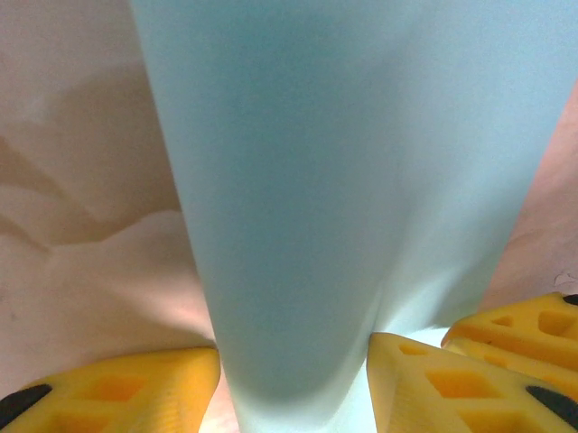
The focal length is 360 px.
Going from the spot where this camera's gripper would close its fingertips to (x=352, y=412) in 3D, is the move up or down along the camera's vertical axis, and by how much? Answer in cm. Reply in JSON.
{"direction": "down", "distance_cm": 3.0}

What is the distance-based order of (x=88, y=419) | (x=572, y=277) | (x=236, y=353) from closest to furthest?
(x=88, y=419) → (x=236, y=353) → (x=572, y=277)

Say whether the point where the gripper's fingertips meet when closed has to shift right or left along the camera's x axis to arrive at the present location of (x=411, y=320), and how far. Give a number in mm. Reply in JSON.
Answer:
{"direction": "right", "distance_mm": 36}

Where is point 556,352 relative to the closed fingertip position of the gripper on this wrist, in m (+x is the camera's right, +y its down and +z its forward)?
(0.074, 0.002, 0.002)

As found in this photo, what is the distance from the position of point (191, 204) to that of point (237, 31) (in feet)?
0.085

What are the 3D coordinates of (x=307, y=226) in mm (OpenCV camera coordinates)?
(4, 1, 63)

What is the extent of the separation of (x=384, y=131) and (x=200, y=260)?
0.124 ft

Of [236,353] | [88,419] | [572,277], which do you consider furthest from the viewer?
[572,277]

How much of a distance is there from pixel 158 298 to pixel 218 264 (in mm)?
12

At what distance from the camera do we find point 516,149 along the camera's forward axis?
2.73 inches

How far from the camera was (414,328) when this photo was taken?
0.347 feet

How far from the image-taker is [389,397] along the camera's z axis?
0.248 ft

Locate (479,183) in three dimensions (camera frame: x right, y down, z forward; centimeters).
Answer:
(4.0, -0.7, 7.2)

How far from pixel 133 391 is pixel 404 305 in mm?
68

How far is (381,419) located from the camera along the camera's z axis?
0.269 feet

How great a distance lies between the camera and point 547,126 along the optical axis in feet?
0.225

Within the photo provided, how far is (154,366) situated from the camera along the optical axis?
0.071m

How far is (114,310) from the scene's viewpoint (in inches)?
2.37

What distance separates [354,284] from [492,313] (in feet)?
0.204

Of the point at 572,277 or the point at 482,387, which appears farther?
the point at 572,277

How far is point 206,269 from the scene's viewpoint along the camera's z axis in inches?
2.53

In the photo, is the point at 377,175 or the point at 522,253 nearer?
the point at 377,175

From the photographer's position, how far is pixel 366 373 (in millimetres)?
102

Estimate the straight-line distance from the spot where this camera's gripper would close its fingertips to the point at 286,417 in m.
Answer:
0.023

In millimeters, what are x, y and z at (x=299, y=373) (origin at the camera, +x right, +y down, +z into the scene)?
(4, 38, 88)

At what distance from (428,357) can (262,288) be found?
0.128 ft
